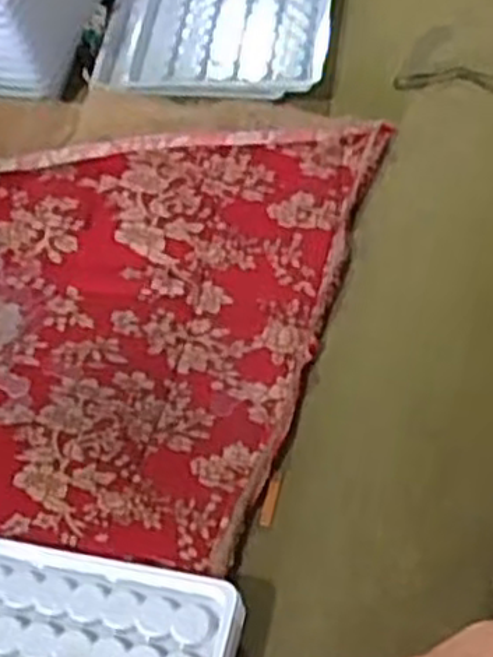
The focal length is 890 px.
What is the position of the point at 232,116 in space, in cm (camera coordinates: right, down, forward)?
(-0.7, -9.1, 42.0)

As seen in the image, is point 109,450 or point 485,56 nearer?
point 109,450

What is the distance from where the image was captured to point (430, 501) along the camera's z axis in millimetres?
319

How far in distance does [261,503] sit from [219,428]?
3.3 centimetres

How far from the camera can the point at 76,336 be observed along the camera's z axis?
359mm

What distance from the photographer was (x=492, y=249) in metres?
0.41

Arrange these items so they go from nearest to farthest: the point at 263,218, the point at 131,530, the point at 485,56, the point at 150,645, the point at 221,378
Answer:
the point at 150,645, the point at 131,530, the point at 221,378, the point at 263,218, the point at 485,56

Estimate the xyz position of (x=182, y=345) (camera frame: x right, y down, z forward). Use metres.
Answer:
(-0.026, 0.008, 0.357)

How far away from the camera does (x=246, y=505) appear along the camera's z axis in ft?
1.01

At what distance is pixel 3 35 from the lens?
0.42m

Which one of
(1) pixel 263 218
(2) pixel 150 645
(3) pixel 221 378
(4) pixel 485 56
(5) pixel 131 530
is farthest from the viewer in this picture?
(4) pixel 485 56

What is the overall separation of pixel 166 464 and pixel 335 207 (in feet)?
0.45

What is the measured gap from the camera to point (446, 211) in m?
0.42

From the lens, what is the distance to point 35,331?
36.1 centimetres

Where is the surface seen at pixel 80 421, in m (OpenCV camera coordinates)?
(-0.063, 0.035, 0.333)

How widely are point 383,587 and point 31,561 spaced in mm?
121

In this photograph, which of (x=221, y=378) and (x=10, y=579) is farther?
(x=221, y=378)

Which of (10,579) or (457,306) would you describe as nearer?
(10,579)

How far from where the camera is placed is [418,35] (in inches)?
18.92

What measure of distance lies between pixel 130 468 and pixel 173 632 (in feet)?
0.23

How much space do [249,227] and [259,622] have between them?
0.550 ft

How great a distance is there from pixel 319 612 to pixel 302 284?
13.5 centimetres

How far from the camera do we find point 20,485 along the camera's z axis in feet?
1.03
